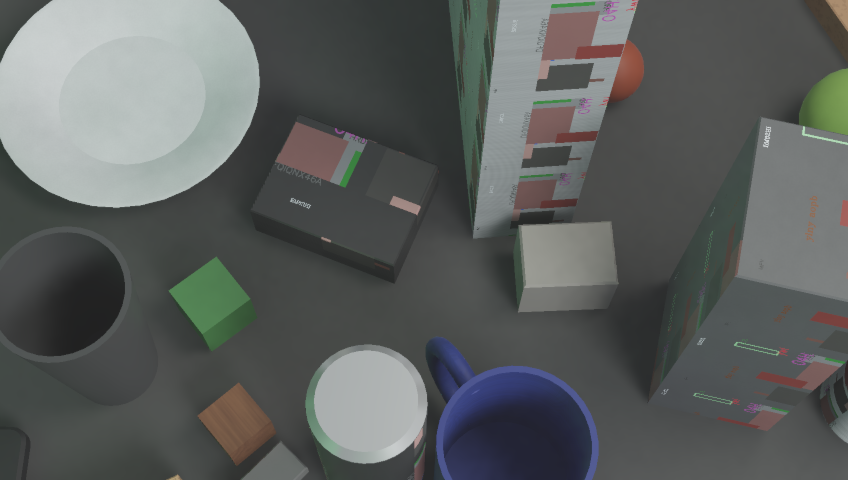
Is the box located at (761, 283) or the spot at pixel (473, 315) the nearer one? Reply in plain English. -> Between the box located at (761, 283) and the spot at pixel (473, 315), the one more in the foreground is the box located at (761, 283).
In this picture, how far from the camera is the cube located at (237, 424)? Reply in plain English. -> The estimated depth of the cube located at (237, 424) from the camera is 628 mm.
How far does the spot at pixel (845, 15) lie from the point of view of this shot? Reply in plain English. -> From where the picture was taken, the spot at pixel (845, 15) is about 733 mm away.
